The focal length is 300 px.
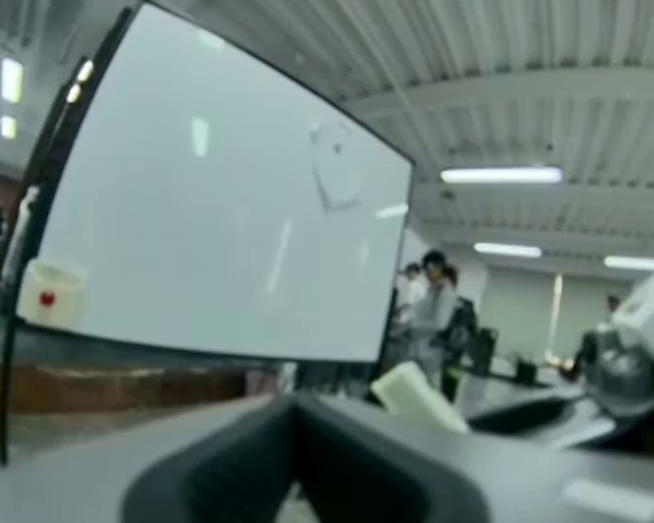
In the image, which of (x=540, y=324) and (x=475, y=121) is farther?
(x=540, y=324)

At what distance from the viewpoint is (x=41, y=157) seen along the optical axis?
202.2 centimetres

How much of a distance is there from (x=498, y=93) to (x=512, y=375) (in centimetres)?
583.8

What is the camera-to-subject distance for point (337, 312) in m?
1.083

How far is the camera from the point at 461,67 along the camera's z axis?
6.760 ft

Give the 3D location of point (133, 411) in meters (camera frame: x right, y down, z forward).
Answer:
(-1.248, 1.017, 1.660)

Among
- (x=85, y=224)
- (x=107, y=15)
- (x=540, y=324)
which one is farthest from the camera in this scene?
(x=540, y=324)

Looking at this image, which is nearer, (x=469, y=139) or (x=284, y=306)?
(x=284, y=306)

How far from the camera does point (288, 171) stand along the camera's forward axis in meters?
0.919

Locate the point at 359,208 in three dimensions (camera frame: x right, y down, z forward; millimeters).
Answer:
(123, -200, 1129)

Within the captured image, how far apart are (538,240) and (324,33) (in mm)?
4695

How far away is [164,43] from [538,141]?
3360mm

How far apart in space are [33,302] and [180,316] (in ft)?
1.170

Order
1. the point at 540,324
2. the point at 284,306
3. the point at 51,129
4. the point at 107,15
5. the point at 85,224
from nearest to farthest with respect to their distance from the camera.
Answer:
the point at 85,224 → the point at 284,306 → the point at 107,15 → the point at 51,129 → the point at 540,324

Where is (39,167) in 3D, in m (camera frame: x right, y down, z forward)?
(-2.646, -0.856, 2.008)

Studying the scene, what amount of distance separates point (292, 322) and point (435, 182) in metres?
3.831

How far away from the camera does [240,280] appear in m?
0.835

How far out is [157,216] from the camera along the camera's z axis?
2.223ft

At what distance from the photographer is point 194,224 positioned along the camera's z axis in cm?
73.9

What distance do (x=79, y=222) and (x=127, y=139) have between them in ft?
0.766

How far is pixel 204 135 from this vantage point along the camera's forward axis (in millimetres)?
737

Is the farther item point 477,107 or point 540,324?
point 540,324

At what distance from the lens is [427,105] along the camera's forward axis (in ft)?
7.855
